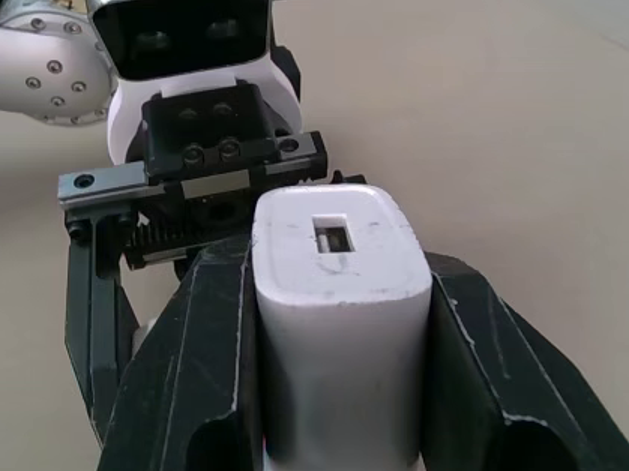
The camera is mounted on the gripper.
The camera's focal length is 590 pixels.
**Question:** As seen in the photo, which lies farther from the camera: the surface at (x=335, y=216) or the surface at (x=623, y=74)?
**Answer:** surface at (x=623, y=74)

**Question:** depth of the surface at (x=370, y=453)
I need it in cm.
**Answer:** 8.2

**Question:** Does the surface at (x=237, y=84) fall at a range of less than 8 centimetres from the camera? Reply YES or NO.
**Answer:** NO

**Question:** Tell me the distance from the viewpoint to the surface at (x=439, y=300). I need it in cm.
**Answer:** 7.6

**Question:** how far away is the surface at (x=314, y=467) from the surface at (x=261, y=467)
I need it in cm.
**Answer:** 1.1

